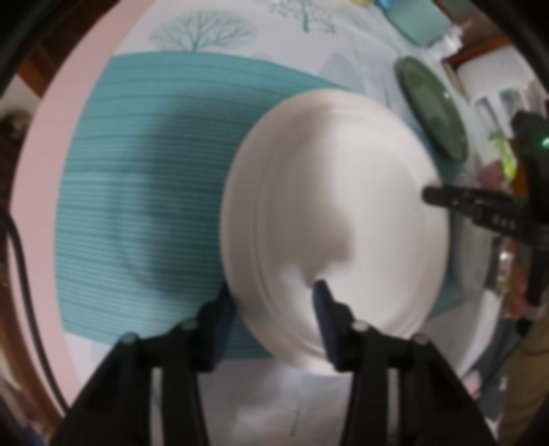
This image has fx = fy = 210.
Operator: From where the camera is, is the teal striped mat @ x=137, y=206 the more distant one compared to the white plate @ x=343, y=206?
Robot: no
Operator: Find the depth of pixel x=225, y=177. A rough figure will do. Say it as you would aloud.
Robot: four inches
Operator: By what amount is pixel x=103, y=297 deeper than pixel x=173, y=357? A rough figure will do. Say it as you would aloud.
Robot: one inch
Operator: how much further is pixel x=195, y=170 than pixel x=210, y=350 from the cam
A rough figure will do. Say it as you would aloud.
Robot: one inch
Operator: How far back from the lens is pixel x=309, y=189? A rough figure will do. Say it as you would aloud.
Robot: four inches
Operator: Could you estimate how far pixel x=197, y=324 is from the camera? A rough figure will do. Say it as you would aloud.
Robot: three inches
